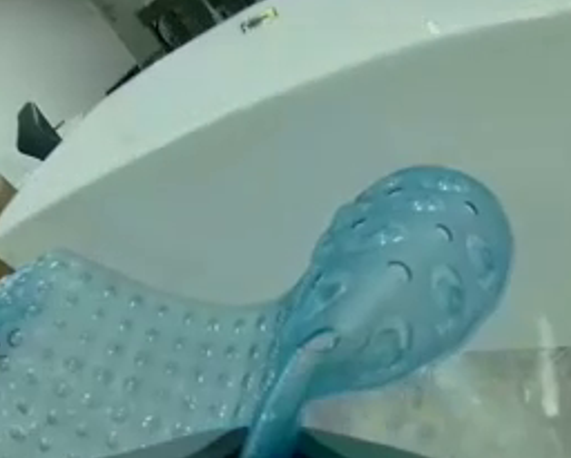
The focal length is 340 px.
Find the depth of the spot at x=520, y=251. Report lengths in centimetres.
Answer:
The spot at x=520, y=251 sits about 35.5 cm away.
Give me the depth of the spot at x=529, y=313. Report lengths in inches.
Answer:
Estimated at 17.2 in.
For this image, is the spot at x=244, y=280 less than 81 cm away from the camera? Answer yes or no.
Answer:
Yes
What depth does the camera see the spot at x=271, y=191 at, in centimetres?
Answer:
The camera is 37.6 cm from the spot at x=271, y=191.
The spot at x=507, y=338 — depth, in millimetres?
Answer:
It's 496 mm away.
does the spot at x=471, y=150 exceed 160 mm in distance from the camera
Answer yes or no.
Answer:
Yes
